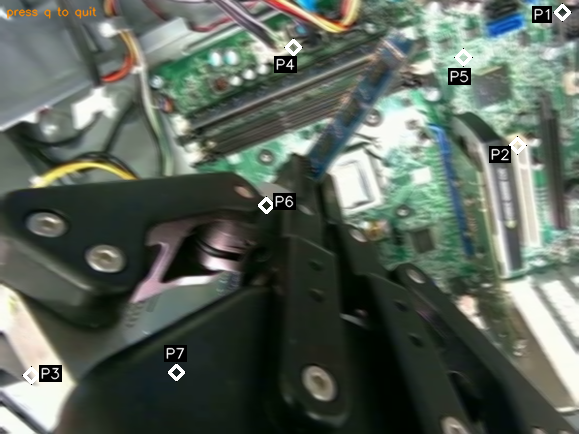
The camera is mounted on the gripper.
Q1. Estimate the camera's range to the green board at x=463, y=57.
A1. 24.1 cm

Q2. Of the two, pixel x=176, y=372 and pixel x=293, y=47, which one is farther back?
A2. pixel x=293, y=47

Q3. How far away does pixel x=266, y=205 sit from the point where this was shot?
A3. 12.6 cm

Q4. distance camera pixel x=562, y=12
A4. 22.0 cm

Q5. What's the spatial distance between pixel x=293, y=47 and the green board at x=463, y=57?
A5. 10.1 cm

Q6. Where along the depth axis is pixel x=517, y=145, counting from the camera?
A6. 25.4 cm

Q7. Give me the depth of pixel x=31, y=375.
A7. 7.4 cm

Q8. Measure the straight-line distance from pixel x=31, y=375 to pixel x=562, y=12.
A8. 27.9 cm

